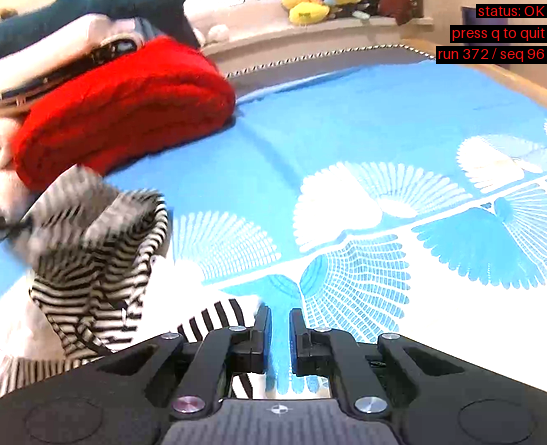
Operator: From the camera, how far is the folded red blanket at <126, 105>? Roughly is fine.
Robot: That's 577 millimeters.
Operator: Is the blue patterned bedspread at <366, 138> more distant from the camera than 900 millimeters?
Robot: no
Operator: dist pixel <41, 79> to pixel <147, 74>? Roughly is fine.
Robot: 325 millimeters
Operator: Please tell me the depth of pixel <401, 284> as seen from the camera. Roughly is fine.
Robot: Around 308 millimeters.
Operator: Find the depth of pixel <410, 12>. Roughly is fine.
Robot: I'd estimate 997 millimeters.
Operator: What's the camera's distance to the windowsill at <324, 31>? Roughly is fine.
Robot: The windowsill at <324, 31> sits about 1032 millimeters away.
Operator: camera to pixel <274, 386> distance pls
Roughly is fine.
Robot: 255 millimeters or so.
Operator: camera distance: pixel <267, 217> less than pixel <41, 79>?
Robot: yes
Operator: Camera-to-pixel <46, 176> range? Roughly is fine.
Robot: I'd say 613 millimeters.
